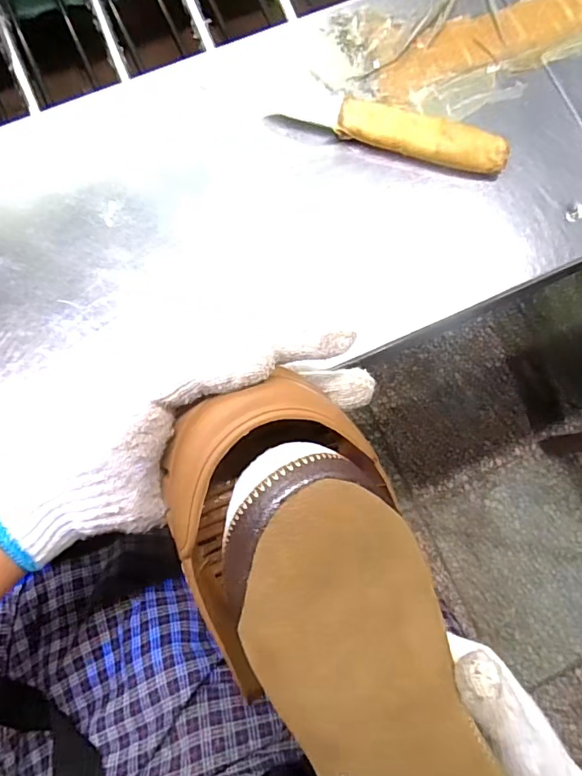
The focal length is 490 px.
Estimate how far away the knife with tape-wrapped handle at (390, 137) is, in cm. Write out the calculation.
Edges: (269, 113), (503, 170)
Real size: about 15.8 cm
Size in the image = sqrt((503 - 269)^2 + (170 - 113)^2) = 241 px
Distance = focal length * real size / size in the image = 490 * 15.8 / 241 = 32.1 cm
